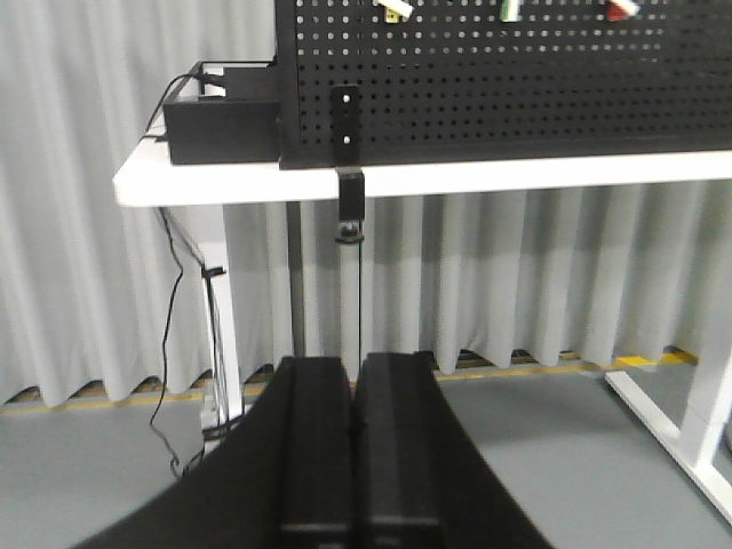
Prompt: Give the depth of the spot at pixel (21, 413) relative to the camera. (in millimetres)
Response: 1507

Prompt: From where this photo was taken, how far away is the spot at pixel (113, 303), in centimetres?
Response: 144.6

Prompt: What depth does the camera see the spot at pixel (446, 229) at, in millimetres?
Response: 1458

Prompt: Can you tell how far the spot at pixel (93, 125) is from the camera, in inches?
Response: 51.1

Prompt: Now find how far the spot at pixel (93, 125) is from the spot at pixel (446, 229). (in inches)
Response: 34.6

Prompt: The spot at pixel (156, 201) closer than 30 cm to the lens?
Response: Nope.

